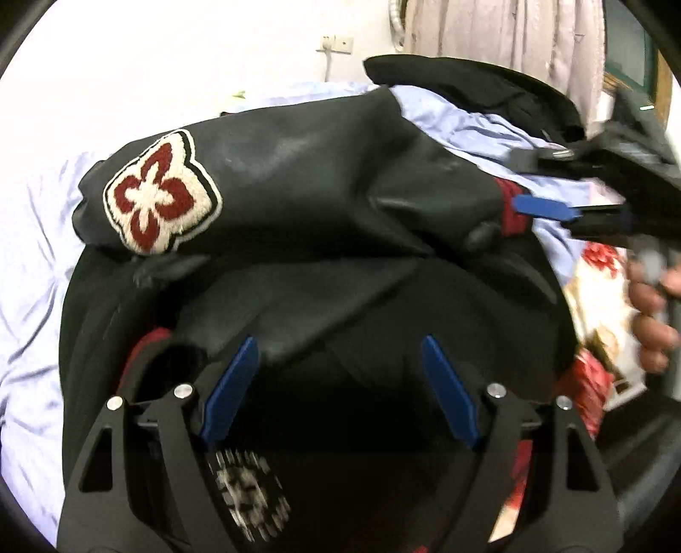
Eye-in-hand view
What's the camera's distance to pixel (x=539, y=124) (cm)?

45.3cm

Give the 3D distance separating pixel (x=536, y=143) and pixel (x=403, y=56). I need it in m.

0.457m

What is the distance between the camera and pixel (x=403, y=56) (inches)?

22.1in

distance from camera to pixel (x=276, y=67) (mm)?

711mm

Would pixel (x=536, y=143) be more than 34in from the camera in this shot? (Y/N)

N

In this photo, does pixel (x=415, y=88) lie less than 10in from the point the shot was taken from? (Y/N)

N

